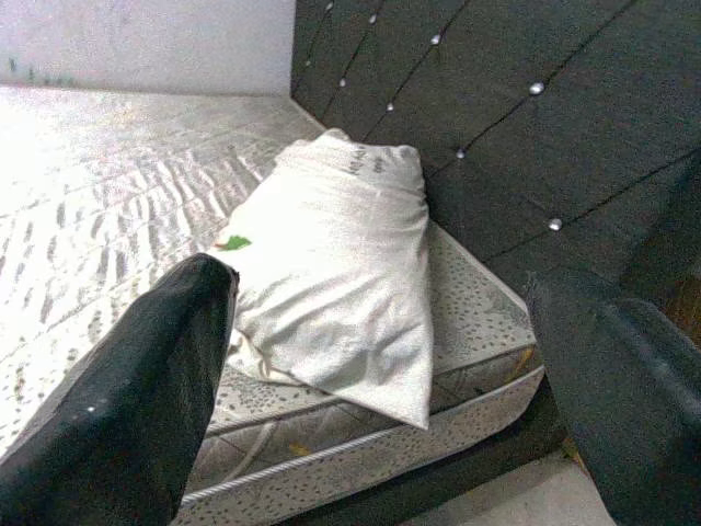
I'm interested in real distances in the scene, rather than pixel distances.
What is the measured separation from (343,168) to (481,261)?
1.104 feet

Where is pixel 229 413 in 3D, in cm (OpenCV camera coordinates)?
(-14.2, 18.4, 52.5)

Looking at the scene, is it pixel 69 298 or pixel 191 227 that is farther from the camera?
pixel 191 227

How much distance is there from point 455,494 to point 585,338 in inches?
36.90

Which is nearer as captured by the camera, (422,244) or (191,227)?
(422,244)

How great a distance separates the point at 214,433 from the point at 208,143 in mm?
884

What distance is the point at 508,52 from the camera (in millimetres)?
764

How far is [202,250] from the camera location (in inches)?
30.85

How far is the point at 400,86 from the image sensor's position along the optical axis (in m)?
1.051

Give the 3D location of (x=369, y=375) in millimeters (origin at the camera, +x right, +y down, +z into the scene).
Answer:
(24, 145, 547)

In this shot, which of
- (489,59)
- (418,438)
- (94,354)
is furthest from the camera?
(489,59)

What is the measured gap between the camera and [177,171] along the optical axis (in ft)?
3.377

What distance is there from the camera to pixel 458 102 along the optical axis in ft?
2.906

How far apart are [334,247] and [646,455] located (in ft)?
1.746

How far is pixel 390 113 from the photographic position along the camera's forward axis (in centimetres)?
109.7

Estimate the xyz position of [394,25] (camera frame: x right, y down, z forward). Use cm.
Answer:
(10.5, -54.2, 104.0)

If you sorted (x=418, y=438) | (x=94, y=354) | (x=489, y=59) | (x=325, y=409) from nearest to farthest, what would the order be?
(x=94, y=354), (x=325, y=409), (x=418, y=438), (x=489, y=59)

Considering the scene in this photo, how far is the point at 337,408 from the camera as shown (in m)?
0.564

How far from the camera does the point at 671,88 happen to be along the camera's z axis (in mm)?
555

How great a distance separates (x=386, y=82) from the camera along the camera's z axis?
1.100m

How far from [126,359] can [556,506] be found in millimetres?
1077

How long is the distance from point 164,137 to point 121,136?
0.105m

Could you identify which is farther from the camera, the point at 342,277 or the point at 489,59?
the point at 489,59
